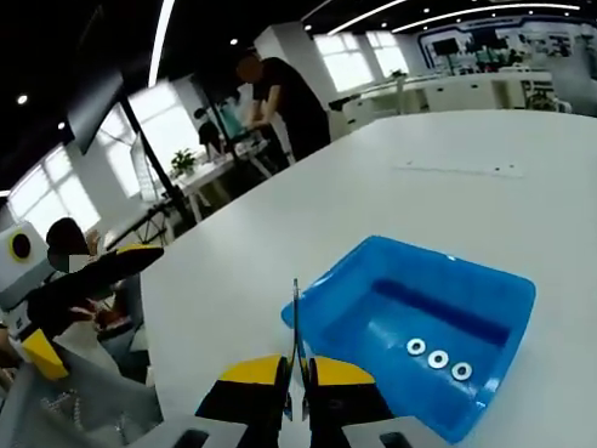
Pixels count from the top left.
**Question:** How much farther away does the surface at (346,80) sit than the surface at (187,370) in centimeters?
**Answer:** 455

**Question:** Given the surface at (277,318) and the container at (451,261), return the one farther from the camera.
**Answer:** surface at (277,318)

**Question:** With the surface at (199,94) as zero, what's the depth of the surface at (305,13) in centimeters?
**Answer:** 150

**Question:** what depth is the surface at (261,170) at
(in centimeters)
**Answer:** 233

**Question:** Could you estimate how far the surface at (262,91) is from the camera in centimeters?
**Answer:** 174

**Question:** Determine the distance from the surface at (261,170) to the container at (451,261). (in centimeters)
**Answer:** 226

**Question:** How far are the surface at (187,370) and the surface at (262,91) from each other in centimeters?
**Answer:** 191

